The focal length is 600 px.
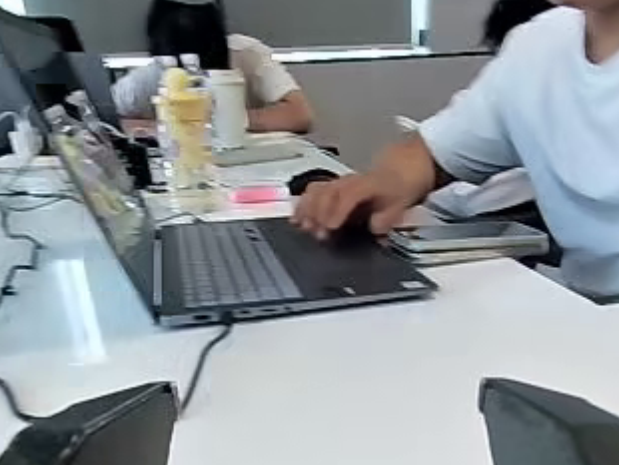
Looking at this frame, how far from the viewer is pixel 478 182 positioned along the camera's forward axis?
2.896 ft

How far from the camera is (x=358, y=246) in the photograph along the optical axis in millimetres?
708

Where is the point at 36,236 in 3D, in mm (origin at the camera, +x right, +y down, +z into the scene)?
(-361, 9, 839)

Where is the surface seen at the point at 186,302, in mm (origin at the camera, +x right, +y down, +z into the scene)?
(-105, 60, 520)

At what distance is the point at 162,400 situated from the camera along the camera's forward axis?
9.7 centimetres

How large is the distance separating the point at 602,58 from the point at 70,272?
593 millimetres

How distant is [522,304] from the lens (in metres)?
0.549

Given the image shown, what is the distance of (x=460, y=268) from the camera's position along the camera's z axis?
2.180 ft

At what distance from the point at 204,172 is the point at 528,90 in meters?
0.446

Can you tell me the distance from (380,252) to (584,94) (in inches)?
10.46

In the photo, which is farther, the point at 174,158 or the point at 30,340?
the point at 174,158

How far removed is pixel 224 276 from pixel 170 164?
371mm

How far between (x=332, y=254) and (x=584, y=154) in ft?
0.961

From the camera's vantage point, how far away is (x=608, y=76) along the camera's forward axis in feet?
2.109

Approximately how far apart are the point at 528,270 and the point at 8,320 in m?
0.511

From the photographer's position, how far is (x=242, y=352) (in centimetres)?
44.9

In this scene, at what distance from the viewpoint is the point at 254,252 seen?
0.680 metres

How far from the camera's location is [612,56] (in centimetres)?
64.0

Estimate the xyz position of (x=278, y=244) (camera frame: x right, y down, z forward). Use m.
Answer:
(-0.036, 0.015, 0.711)
